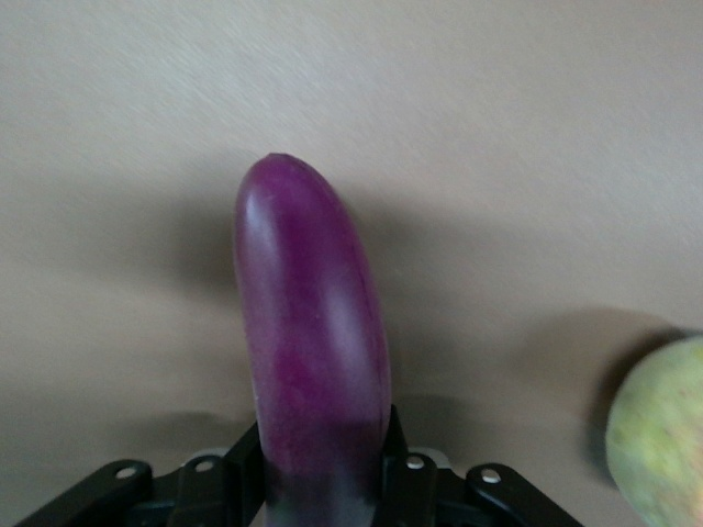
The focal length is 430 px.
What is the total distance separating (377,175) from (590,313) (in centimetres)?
10.1

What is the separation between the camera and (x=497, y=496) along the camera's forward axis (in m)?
0.10

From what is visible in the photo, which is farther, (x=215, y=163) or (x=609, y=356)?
(x=609, y=356)

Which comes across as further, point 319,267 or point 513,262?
point 513,262

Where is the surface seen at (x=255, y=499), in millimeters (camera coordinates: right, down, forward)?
(-30, 69, 127)

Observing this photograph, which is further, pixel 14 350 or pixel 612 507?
pixel 612 507

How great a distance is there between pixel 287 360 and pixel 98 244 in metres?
0.08

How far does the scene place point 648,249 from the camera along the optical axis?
0.16 meters

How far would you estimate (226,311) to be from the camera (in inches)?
5.72

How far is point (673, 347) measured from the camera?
16.1cm

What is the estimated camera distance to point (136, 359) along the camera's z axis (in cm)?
14.5

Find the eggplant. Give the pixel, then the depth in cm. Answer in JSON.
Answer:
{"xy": [313, 351], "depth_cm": 10.3}

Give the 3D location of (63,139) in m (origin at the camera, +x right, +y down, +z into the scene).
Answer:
(-0.087, -0.038, 0.126)

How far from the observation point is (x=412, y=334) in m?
0.16

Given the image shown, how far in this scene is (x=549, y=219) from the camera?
0.15 metres

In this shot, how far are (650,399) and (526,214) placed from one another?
7.8 cm

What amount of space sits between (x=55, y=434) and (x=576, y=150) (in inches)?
8.17

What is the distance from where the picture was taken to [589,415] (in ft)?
0.58
